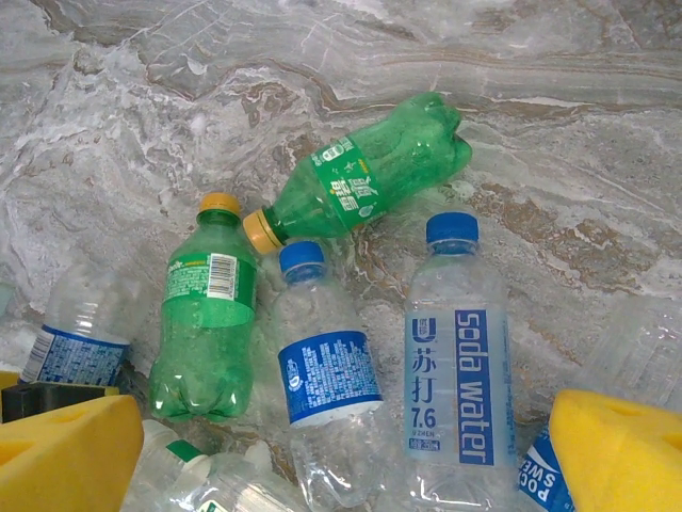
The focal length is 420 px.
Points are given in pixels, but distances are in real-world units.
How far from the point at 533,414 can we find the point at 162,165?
0.354 m

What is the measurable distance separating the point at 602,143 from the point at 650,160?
0.032 metres

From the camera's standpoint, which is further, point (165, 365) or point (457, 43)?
point (457, 43)

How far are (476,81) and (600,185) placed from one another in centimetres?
12.5

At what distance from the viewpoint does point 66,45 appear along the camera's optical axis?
0.468 meters

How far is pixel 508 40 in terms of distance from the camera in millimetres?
338

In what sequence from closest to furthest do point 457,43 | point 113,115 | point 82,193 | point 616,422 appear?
point 616,422, point 457,43, point 82,193, point 113,115

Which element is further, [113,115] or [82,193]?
[113,115]

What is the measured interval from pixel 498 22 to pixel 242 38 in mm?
239

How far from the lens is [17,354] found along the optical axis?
1.128 ft

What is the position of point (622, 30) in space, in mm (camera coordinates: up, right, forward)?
(175, 217, 318)

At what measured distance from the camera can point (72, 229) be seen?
0.375m

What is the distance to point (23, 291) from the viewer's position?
0.365m

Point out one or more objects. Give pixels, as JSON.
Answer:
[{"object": "soda-water bottle", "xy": [457, 364]}]

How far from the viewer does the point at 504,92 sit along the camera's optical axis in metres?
0.323

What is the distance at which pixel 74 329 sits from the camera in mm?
276

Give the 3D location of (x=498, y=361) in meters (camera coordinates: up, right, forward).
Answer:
(-0.053, 0.079, 0.212)

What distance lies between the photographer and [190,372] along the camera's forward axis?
23.8 cm
